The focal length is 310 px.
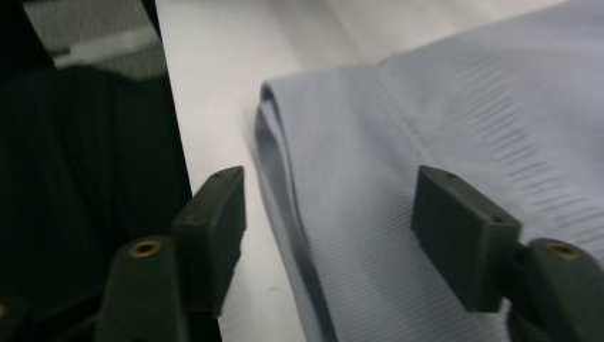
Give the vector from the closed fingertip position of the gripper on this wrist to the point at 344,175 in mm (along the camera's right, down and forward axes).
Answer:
(11, -4, 30)

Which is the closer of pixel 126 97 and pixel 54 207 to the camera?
pixel 54 207

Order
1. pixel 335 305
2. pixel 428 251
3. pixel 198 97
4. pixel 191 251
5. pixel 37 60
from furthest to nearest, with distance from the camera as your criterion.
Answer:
1. pixel 37 60
2. pixel 198 97
3. pixel 335 305
4. pixel 428 251
5. pixel 191 251

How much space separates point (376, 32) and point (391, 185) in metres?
0.108

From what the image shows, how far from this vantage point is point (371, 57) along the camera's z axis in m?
0.182

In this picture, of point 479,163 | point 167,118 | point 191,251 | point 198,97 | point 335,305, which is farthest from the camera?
point 167,118

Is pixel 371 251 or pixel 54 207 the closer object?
pixel 371 251

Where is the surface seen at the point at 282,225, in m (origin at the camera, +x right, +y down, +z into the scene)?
(-0.008, 0.025, 0.140)

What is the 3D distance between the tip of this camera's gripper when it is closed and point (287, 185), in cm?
3.1

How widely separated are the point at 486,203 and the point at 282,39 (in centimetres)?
15.7

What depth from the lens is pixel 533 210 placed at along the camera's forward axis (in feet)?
0.433

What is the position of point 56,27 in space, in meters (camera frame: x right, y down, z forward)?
(-0.912, -0.531, 1.145)

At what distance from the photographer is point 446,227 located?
0.266 feet

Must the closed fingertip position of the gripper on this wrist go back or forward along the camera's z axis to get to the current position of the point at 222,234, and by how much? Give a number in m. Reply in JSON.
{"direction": "back", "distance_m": 0.039}

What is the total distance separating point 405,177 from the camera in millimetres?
131

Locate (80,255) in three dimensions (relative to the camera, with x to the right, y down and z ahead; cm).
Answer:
(-14.8, 5.7, 20.5)

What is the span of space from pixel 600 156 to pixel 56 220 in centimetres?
31.3

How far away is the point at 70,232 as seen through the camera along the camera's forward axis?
20.8cm

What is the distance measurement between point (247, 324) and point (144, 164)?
173 mm

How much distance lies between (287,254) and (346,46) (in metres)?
0.127

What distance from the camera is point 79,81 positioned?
0.262 m

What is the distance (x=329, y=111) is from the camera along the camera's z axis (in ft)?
0.504

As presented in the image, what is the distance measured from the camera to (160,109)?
0.268 meters

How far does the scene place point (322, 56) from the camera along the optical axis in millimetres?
184

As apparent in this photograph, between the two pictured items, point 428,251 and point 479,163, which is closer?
point 428,251

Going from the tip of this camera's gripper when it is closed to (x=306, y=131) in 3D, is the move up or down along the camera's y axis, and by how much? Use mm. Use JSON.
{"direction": "up", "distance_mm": 25}

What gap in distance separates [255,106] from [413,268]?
0.114 m
